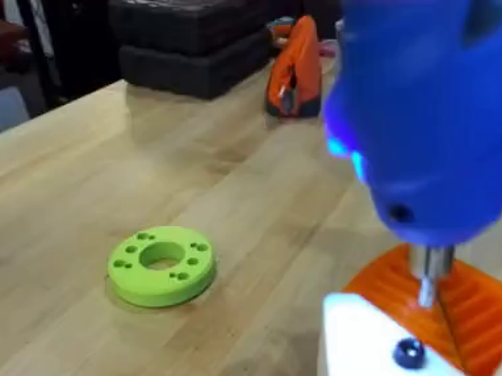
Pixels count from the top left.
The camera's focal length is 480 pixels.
Is the width of the lime-green disc located at (162, 263) above 46 millimetres? Answer: Yep.
Range to the lime-green disc located at (162, 263)? Tell me briefly. Answer: That's 426 millimetres.
